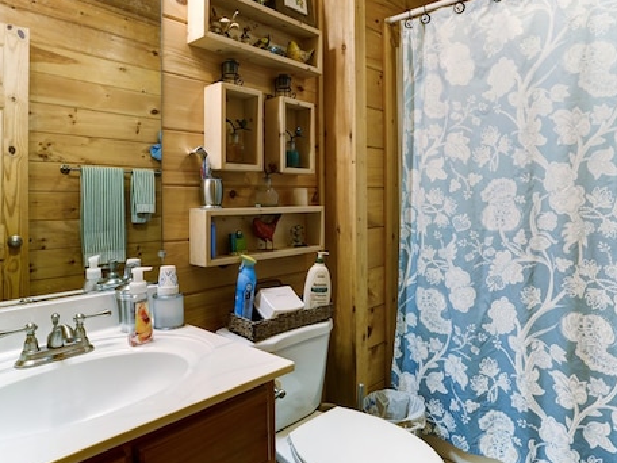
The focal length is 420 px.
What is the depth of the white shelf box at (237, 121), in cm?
140.5
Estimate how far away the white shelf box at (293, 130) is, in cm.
153.2
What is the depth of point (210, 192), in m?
1.286
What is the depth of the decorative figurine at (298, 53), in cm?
154.6
